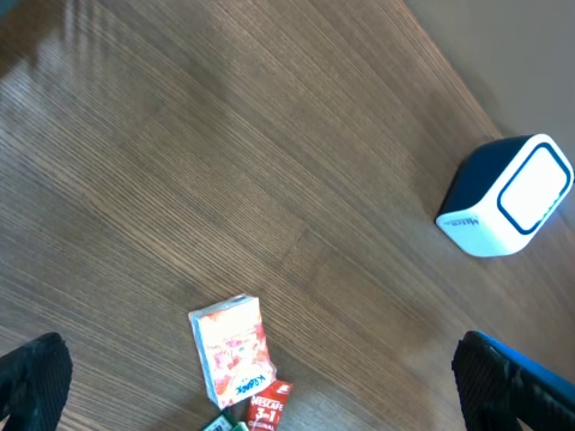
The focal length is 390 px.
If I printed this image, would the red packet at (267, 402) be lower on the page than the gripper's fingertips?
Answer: yes
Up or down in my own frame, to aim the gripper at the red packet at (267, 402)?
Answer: down
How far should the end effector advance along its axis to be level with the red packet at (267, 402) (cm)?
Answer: 15.7
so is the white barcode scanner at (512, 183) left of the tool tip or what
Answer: no
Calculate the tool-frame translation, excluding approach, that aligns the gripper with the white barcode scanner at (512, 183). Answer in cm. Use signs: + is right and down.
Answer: (25.0, 7.0)
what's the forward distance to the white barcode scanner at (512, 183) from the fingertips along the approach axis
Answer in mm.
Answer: 297
